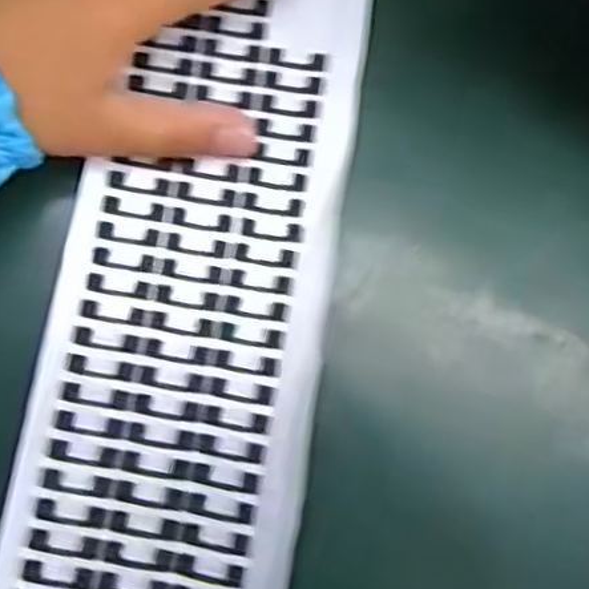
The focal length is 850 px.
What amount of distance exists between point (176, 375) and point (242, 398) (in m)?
0.021

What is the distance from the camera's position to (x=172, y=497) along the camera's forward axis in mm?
255

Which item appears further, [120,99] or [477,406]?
[477,406]

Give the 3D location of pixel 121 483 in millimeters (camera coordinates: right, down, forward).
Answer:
(-50, 52, 254)

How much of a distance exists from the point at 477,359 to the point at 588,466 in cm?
4.3

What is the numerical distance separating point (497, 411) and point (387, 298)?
4.5cm

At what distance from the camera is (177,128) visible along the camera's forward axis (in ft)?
0.794

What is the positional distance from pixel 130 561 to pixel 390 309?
0.334ft

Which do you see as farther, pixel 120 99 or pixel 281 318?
pixel 281 318

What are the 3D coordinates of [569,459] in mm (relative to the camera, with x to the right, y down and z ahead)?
(80, 46, 264)

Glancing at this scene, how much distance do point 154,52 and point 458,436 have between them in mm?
149

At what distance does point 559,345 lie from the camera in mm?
263

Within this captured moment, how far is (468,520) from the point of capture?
0.259 meters

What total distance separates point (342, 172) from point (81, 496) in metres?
0.120

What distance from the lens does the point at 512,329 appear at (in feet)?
0.862

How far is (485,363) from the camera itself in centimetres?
26.2

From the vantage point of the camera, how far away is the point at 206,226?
0.259 m

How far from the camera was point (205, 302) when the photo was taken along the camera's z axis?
0.846 feet

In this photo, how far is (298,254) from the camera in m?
0.259

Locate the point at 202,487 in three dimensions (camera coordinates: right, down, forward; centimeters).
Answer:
(-2.7, 5.3, 25.5)
